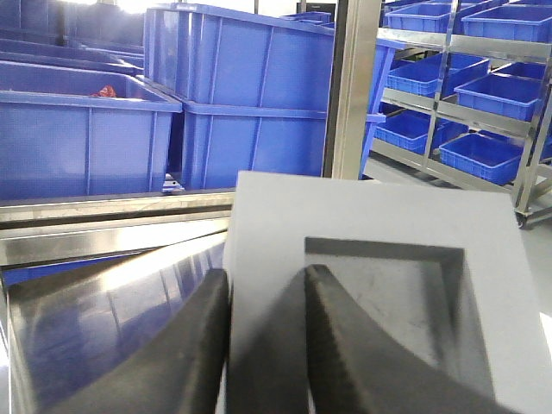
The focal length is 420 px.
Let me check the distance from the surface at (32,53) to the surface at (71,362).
94.0 centimetres.
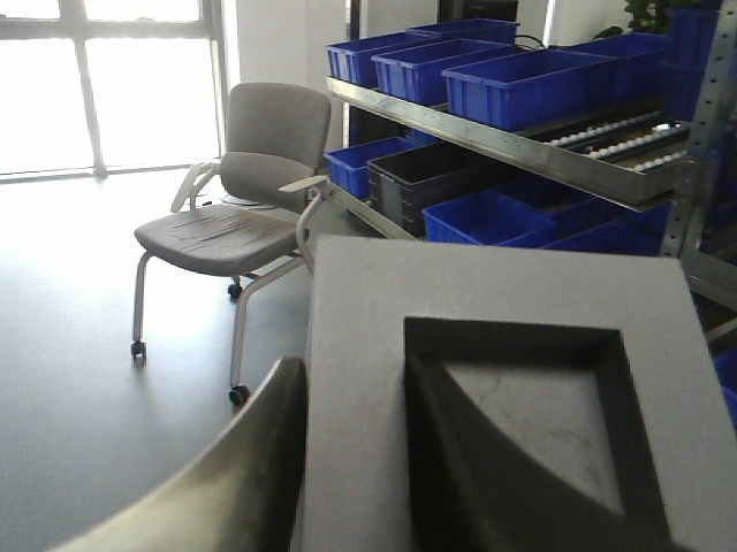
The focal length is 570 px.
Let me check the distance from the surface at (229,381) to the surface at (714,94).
155.2 centimetres.
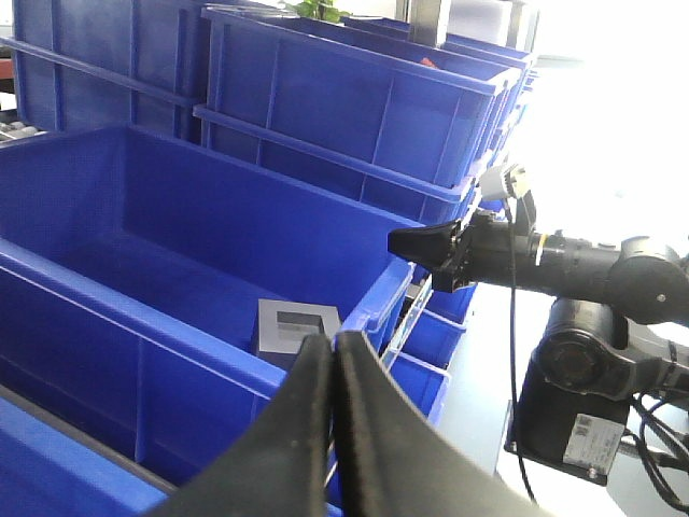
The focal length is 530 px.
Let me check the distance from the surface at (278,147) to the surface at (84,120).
44.3 centimetres.
